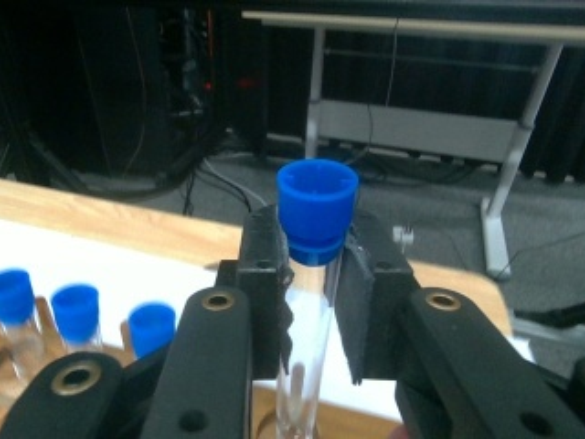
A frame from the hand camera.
Guess how far the surface at x=59, y=180 is from the lens. Reply in plain English.
4.8 feet, roughly.
Of the two, the blue-capped tube @ x=313, y=266 and the surface at x=331, y=55, which one is farther back? Reply in plain English.
That would be the surface at x=331, y=55.
Estimate the camera's range to the surface at x=200, y=337. Reply in plain English.
The surface at x=200, y=337 sits about 0.2 feet away.
How far do you reckon the surface at x=229, y=167 is from the blue-capped tube @ x=313, y=266? Reply in plain English.
roughly 6.3 feet
Please tell me the depth of the surface at x=229, y=167 as seen from the camera. Reply in plain English.
About 6.4 feet.
Need depth of the surface at x=247, y=72 from the camera. Reply in plain English.
5.5 feet, roughly.
Please report the distance between the lens and the surface at x=64, y=75. Reply in plain English.
Around 4.5 feet.
Are the camera and the surface at x=390, y=337 separated by more than 0.6 feet? (yes/no)
No
